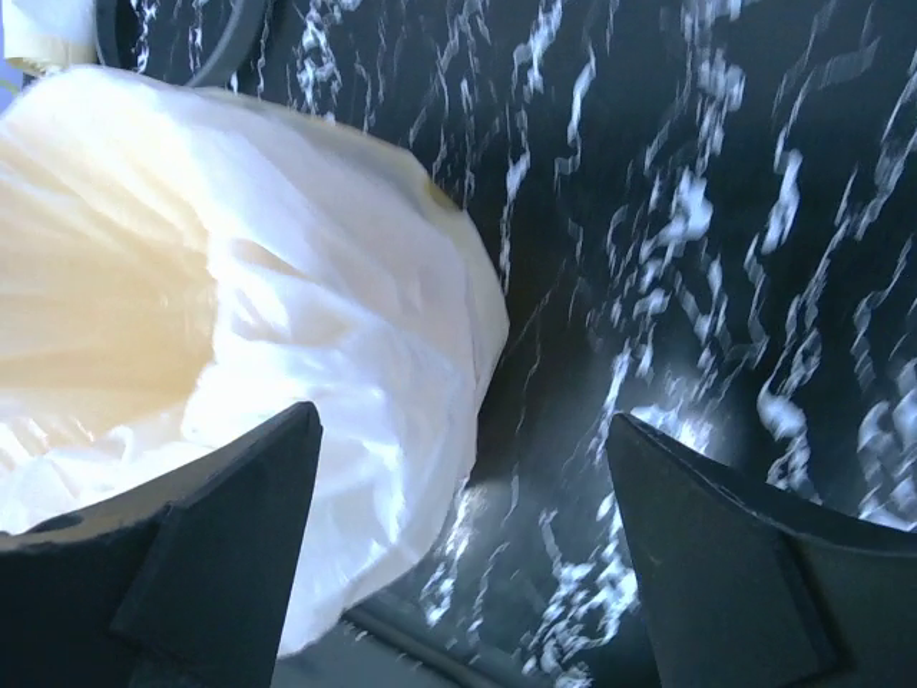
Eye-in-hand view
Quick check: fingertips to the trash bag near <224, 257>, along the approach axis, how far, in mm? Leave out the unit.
72
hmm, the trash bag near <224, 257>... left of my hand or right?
left
